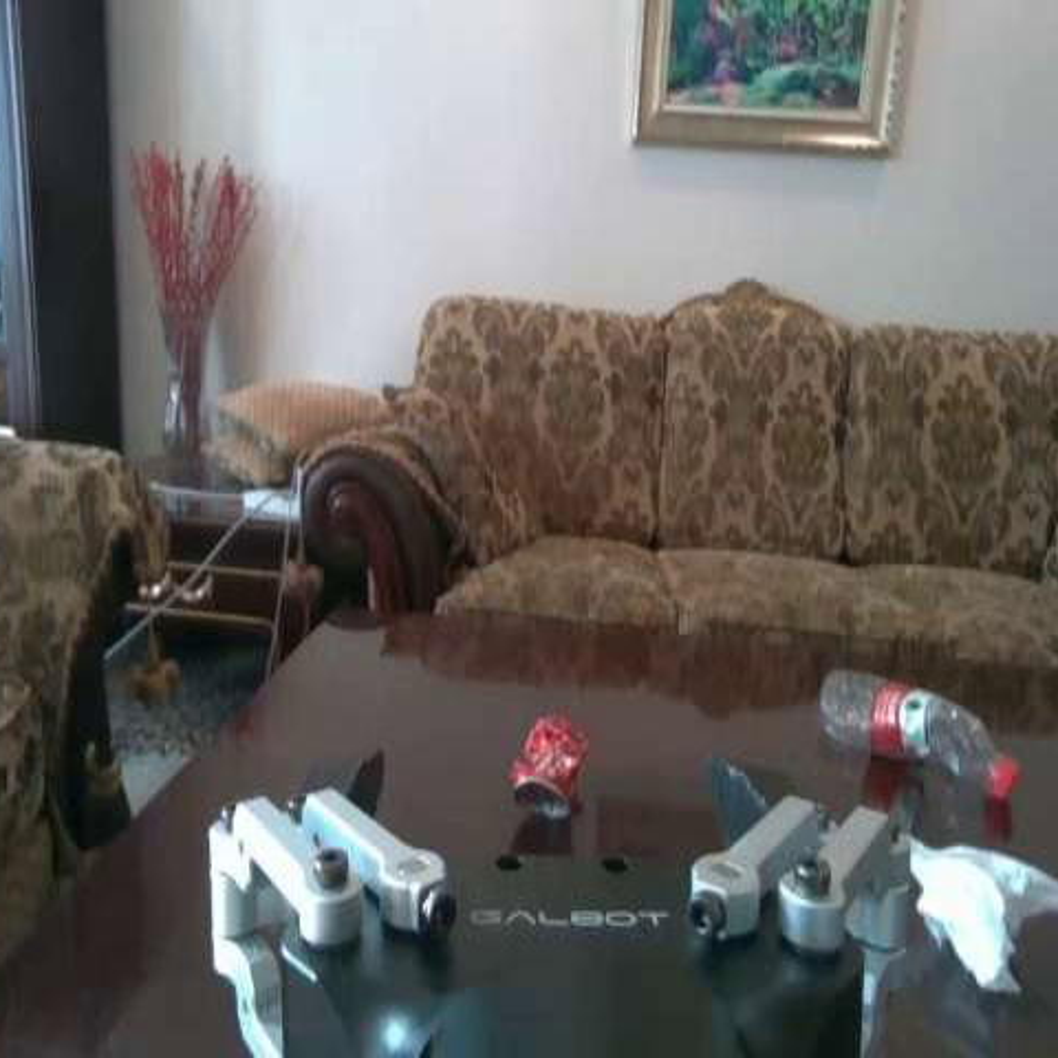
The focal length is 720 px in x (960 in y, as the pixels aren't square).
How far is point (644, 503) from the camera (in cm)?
212.0
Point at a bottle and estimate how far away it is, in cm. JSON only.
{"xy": [909, 724], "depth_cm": 77.5}
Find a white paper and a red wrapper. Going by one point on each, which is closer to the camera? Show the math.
White paper: at (986, 904), depth ≈ 50.5 cm
Red wrapper: at (552, 757), depth ≈ 66.3 cm
Comparison: 50.5 < 66.3
Answer: white paper
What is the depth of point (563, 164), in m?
2.394
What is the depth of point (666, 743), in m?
0.771
